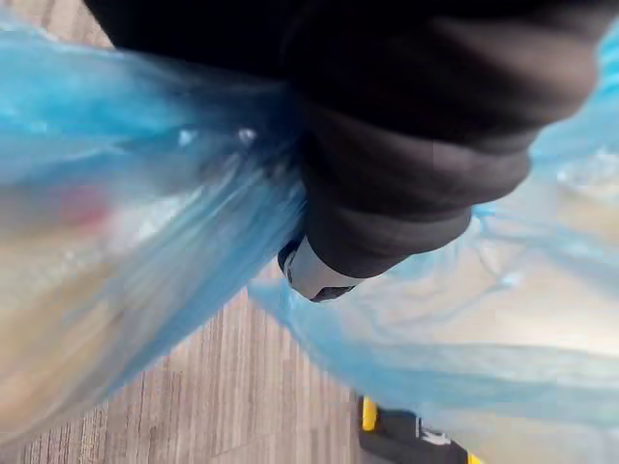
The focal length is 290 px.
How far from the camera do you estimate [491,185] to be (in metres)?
0.07

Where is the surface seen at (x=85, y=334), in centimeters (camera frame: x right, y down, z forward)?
(-8.8, 3.5, 11.2)

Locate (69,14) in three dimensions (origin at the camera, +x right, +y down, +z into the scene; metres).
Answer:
(-0.431, -0.398, 0.501)

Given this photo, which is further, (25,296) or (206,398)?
(206,398)

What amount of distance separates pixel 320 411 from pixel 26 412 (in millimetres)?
903

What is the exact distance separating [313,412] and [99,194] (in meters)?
0.95

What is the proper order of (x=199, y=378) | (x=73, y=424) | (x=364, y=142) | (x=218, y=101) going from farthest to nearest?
1. (x=199, y=378)
2. (x=73, y=424)
3. (x=218, y=101)
4. (x=364, y=142)

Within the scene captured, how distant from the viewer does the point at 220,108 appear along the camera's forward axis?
8.4 centimetres

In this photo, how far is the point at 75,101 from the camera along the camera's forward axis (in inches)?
3.26

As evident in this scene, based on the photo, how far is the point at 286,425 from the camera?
799 mm

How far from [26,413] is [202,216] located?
12.7cm

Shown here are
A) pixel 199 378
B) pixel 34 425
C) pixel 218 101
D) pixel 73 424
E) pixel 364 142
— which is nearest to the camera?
pixel 364 142

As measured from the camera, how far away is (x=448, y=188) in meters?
0.07

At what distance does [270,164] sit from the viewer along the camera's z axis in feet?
0.32

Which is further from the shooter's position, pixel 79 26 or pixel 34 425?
pixel 79 26

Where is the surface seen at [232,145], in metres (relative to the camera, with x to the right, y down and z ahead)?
(-0.026, -0.030, 0.090)

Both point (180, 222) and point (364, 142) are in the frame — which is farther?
point (180, 222)

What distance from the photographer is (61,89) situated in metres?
0.08

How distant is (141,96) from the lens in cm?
8.1

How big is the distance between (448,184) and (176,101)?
76mm

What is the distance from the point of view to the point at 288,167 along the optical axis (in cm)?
9.7

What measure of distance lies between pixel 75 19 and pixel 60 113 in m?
0.66

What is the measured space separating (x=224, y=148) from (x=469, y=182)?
0.07 metres
